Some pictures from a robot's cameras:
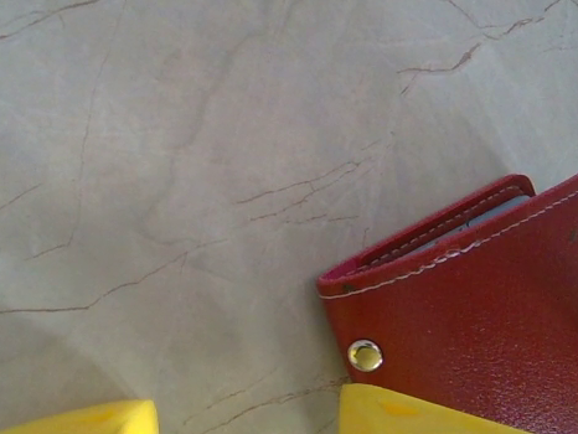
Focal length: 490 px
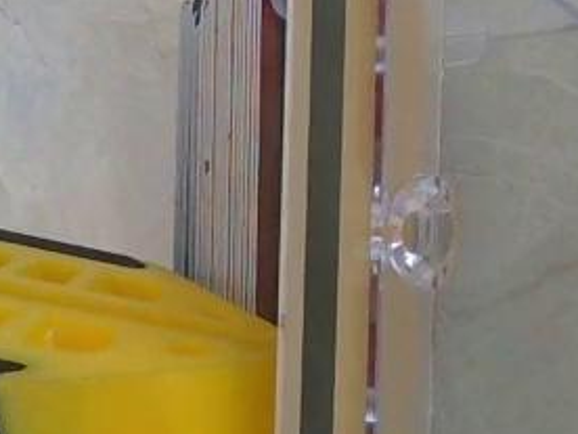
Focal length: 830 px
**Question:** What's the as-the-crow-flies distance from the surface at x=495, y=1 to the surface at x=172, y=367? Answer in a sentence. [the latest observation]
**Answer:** It comes to 0.157 meters.

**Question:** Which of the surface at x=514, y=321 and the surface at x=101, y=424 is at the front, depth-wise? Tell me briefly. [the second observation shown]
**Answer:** Closer: the surface at x=101, y=424

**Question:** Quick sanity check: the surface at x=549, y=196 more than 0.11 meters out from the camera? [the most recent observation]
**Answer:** Yes.

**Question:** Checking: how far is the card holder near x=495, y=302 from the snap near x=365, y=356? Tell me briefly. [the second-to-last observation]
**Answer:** Best guess: 0.031 meters.

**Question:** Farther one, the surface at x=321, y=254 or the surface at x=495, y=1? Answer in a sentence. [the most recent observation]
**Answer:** The surface at x=495, y=1 is further.

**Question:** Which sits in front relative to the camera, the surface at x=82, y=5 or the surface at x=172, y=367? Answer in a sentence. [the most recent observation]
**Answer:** The nearer one is the surface at x=172, y=367.

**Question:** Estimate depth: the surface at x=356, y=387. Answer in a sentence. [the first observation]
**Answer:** That's 0.086 meters.

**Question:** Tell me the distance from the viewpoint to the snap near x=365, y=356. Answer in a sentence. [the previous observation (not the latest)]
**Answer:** That's 0.100 meters.

